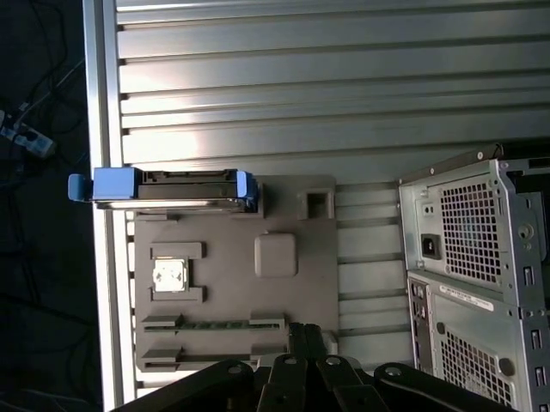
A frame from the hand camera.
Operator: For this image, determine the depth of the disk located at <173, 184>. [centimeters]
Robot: ~22.0 centimeters
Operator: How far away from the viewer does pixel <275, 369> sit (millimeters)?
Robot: ~105 millimeters
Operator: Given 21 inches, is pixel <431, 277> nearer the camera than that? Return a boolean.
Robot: true
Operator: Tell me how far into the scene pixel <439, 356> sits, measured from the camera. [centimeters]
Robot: ~30.6 centimeters
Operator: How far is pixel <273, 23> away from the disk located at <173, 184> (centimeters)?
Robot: ~25.9 centimeters
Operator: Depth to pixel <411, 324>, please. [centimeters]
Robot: ~37.0 centimeters
